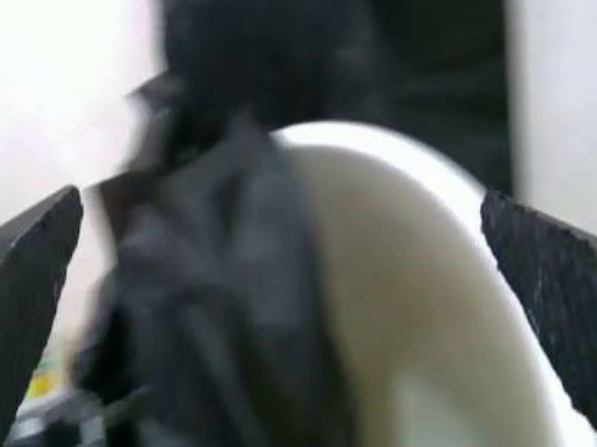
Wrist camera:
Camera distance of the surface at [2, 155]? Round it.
58 centimetres
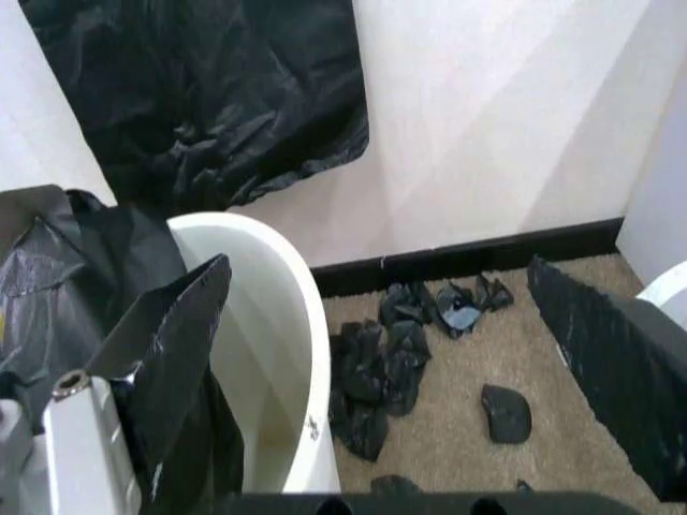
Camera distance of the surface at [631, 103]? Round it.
41 centimetres
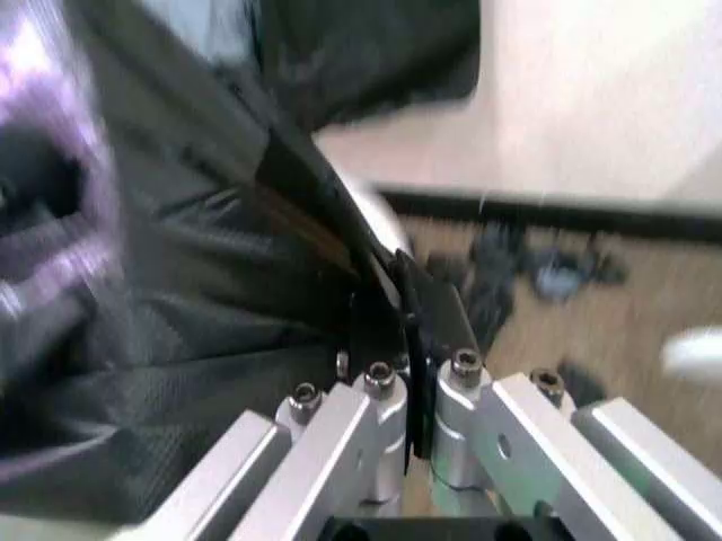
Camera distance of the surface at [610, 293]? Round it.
47 centimetres
